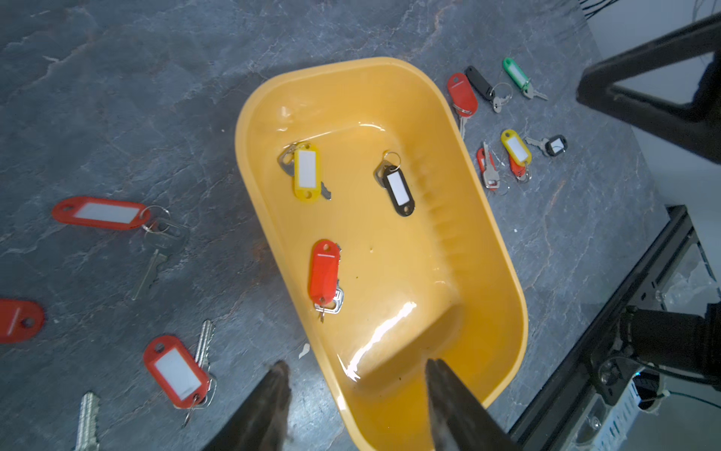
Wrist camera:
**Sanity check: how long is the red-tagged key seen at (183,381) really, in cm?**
5.0 cm

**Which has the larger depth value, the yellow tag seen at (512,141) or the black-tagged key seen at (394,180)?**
The yellow tag

